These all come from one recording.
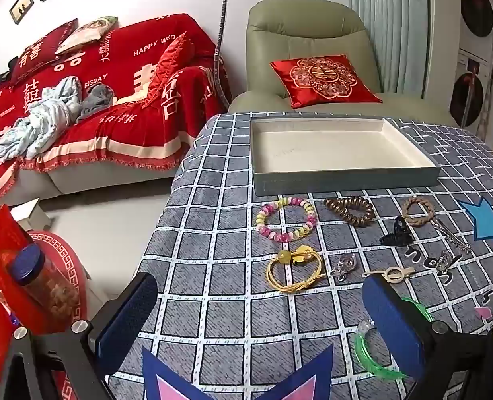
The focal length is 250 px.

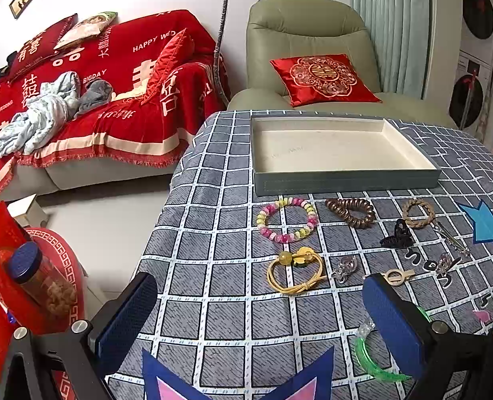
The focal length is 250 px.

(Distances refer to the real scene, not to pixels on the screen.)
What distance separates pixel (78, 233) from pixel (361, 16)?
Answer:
It comes to 222.8cm.
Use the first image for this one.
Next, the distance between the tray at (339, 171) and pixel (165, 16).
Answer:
It comes to 164.3cm.
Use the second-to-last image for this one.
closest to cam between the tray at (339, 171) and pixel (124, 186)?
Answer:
The tray at (339, 171) sits closer.
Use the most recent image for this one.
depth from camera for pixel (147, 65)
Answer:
128.3cm, roughly.
